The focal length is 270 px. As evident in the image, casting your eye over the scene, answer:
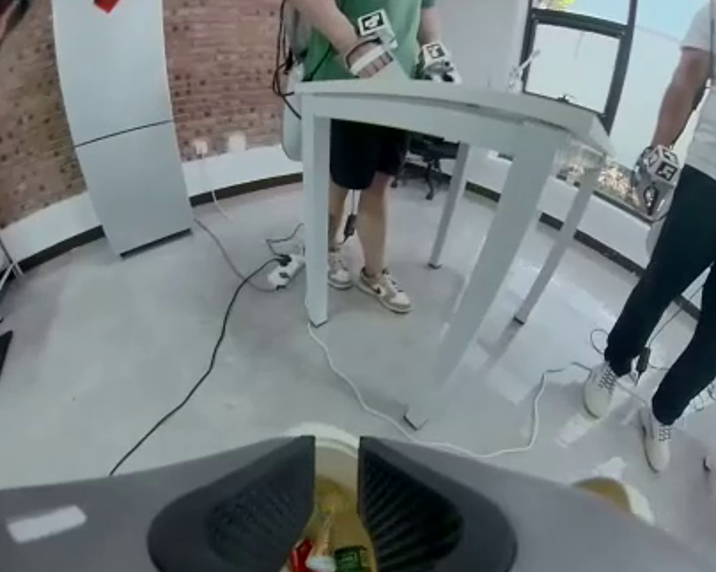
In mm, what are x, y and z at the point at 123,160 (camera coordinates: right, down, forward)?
(-1167, -667, 1014)

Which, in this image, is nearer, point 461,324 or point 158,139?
point 461,324

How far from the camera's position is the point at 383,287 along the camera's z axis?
1.08 m

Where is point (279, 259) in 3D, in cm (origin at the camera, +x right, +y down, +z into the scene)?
(-37.7, -13.1, 124.8)

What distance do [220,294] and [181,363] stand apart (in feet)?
1.22

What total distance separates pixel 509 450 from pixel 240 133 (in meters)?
2.51

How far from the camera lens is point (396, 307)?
1.06 metres

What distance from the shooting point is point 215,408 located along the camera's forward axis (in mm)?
672

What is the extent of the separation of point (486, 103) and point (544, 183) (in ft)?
0.42

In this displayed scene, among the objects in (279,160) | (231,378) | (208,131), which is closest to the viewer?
(231,378)

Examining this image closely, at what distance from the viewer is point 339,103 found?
1.631 feet

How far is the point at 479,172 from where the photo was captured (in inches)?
97.76

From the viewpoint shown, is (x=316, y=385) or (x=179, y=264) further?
(x=179, y=264)

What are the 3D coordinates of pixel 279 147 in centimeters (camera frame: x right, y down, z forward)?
(-67.4, -122.3, 216.5)

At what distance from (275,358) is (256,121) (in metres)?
2.00

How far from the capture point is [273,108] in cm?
195.9

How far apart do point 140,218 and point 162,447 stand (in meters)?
1.26

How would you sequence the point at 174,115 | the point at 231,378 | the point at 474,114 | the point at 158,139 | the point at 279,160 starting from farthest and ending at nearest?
the point at 279,160 > the point at 174,115 > the point at 158,139 > the point at 231,378 > the point at 474,114

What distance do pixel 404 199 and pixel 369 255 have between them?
4.274ft

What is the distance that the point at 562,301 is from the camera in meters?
1.25

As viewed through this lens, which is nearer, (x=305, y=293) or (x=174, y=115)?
(x=305, y=293)

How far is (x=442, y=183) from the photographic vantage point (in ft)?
8.76

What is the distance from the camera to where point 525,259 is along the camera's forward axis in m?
1.57
